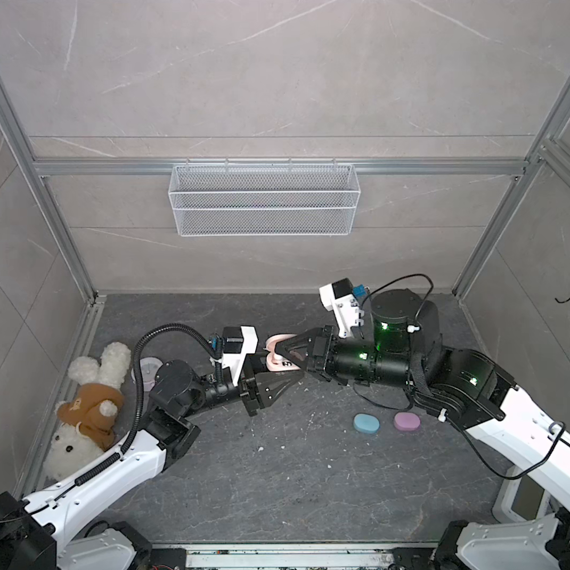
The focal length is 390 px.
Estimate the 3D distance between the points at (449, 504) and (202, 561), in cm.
53.3
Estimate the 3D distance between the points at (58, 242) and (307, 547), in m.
0.986
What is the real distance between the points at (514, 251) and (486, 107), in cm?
38.5
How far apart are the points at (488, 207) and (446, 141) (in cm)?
25.0
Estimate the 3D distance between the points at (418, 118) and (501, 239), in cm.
44.8
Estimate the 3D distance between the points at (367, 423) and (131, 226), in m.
0.811
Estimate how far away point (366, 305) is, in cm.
120.9
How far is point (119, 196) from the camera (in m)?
1.010
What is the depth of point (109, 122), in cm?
86.9
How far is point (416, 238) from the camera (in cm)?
110.8
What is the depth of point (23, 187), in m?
0.931
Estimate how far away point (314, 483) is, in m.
0.861
